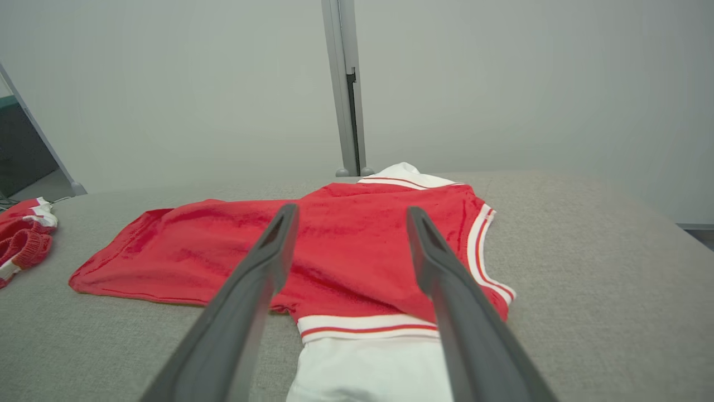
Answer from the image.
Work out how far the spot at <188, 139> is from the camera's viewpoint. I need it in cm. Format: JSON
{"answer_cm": 77.7}

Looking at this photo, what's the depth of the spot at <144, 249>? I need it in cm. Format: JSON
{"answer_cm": 32.8}

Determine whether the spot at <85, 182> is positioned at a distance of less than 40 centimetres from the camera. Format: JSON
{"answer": false}

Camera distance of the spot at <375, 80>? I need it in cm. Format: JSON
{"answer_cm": 63.4}

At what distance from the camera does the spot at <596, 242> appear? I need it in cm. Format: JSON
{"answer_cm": 28.0}

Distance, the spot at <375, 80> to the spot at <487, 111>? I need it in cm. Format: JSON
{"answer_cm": 27.4}

